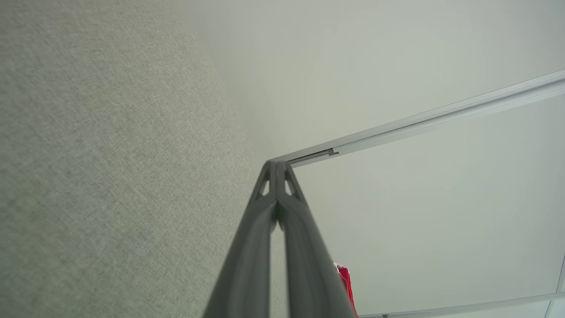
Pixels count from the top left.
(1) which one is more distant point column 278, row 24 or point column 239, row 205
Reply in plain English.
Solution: Point column 278, row 24 is further away.
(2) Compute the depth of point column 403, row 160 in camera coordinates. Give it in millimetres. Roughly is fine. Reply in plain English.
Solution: Maybe 727mm.
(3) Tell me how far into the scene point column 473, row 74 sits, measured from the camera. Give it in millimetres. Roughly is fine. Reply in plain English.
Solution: 584mm.
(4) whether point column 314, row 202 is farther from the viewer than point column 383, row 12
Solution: yes
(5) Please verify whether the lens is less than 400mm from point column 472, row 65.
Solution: no
